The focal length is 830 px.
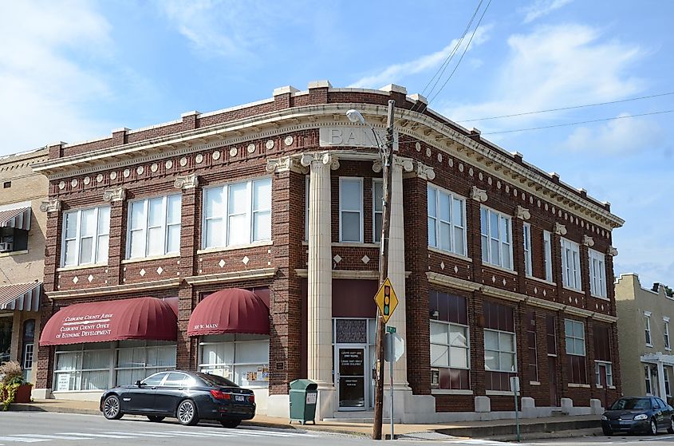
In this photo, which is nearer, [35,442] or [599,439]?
[35,442]

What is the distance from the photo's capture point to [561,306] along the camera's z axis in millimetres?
39375

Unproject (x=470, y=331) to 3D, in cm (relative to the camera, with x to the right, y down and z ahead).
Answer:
(516, 420, 3200)

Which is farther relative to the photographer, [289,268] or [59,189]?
[59,189]

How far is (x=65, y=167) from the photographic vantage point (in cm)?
3431

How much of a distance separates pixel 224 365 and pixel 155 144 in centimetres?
890

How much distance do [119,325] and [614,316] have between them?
28.5 meters

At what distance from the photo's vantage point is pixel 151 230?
32.2 metres

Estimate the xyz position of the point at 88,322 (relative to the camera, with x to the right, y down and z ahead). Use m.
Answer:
(-9.41, 3.77, 31.23)

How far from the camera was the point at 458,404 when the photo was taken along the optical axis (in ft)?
99.3

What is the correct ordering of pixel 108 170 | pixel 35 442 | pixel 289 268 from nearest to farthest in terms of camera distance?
pixel 35 442 < pixel 289 268 < pixel 108 170

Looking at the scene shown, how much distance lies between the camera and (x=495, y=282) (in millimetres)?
34312

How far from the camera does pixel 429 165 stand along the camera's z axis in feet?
99.8

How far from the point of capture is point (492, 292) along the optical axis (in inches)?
1315

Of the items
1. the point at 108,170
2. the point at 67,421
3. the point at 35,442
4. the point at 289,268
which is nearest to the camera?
the point at 35,442

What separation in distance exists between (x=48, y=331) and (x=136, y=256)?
14.9 ft

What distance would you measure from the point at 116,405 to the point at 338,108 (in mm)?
11899

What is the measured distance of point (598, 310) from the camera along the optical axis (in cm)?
4450

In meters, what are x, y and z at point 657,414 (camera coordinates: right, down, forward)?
(11.70, 6.99, 30.16)

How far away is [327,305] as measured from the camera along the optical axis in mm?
27125

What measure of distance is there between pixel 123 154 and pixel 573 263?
23387mm

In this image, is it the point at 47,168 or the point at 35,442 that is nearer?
the point at 35,442

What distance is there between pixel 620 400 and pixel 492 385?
4889 mm
